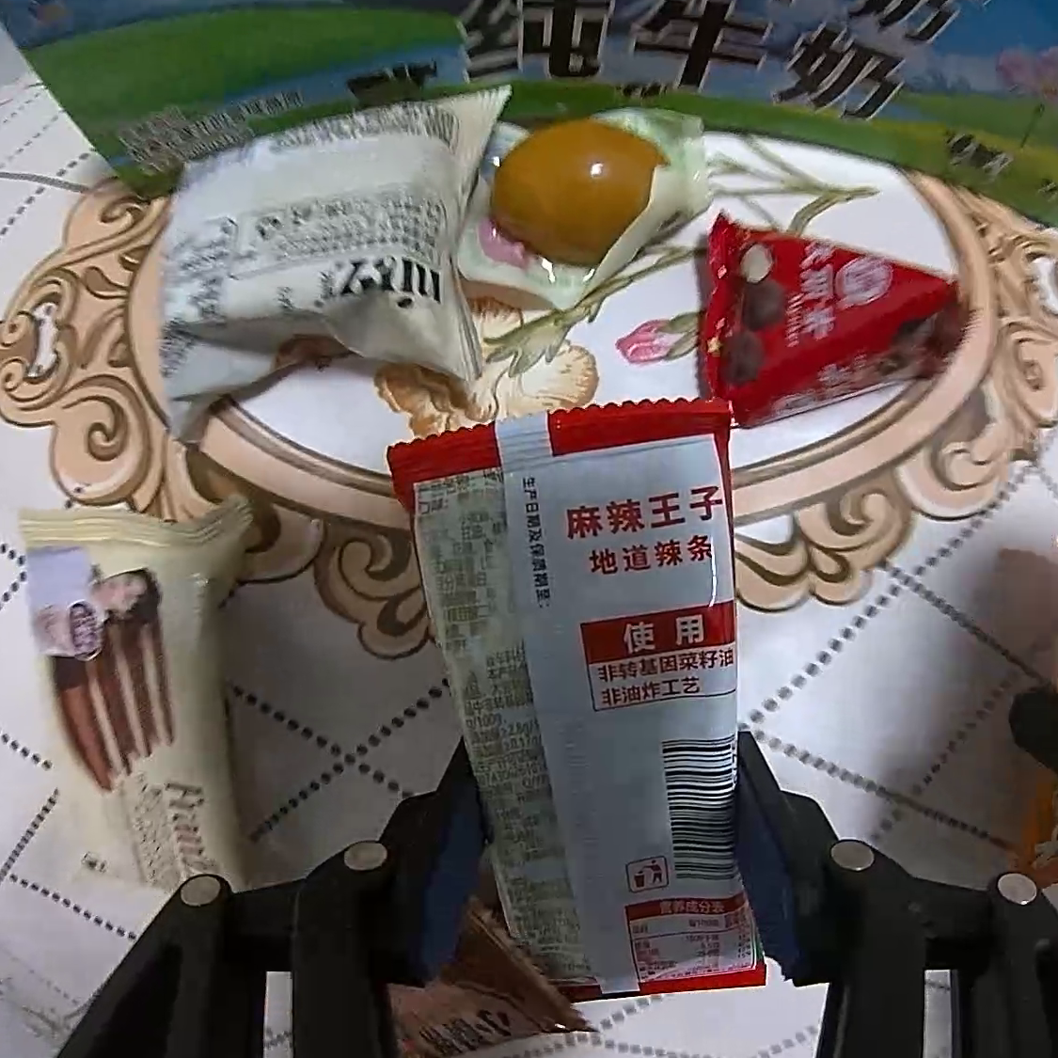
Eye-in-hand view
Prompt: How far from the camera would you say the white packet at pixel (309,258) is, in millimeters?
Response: 103 millimeters.

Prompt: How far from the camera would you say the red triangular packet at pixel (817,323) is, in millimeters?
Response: 123 millimeters.

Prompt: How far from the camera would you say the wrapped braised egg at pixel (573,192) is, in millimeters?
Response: 116 millimeters.

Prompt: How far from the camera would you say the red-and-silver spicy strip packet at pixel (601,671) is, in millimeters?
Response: 91 millimeters.

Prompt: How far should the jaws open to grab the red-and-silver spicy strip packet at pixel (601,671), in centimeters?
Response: 5 centimeters.

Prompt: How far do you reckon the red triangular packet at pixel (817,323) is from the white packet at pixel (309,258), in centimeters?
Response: 12 centimeters.

